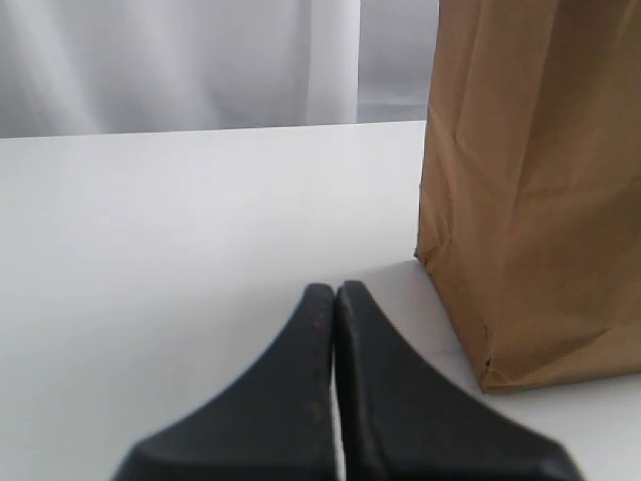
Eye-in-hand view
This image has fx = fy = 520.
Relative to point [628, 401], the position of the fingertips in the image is higher.
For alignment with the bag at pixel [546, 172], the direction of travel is right.
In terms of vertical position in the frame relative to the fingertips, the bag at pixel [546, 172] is further up.
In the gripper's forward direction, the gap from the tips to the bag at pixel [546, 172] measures 0.131 metres.
